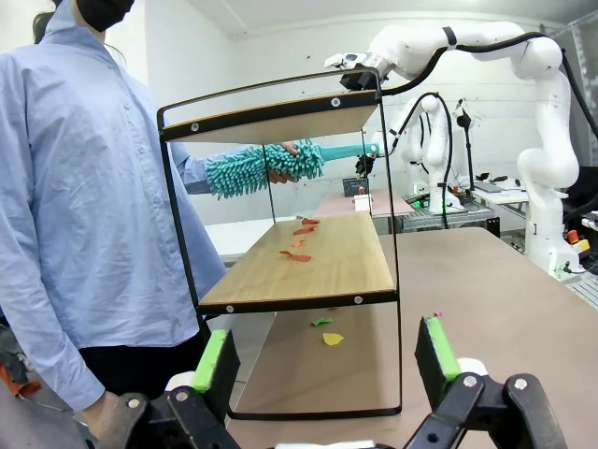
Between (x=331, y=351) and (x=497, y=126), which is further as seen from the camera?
(x=497, y=126)

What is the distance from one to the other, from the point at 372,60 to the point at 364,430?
2.717 ft

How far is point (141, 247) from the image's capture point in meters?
0.50

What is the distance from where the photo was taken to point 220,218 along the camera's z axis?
279.2 cm

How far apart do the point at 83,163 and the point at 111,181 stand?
0.05 meters

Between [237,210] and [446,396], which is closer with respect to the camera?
[446,396]

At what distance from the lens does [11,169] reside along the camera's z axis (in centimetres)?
31.4

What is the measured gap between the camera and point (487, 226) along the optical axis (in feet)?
6.13

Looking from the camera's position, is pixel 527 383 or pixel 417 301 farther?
pixel 417 301

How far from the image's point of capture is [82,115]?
398 mm

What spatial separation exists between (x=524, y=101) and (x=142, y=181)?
164.67 inches

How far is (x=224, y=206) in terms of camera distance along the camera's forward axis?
2.90 m

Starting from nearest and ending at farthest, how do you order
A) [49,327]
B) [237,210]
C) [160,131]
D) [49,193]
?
[160,131] → [49,327] → [49,193] → [237,210]

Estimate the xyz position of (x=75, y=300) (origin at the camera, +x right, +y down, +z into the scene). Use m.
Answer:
(-0.322, 0.102, 0.406)

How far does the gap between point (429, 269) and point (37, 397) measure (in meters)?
2.41

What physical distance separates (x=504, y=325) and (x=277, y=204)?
3.31 m

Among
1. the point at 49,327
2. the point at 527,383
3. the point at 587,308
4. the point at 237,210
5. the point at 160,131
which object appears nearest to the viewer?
the point at 527,383

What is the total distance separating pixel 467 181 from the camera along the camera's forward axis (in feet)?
8.30

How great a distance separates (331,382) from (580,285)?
84.2cm

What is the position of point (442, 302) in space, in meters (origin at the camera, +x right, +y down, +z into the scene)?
(0.267, 0.136, 0.586)

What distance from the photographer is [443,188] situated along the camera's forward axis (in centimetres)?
191.1

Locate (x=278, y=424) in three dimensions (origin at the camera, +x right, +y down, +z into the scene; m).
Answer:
(-0.024, 0.228, 0.353)

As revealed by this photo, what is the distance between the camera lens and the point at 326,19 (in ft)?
10.57
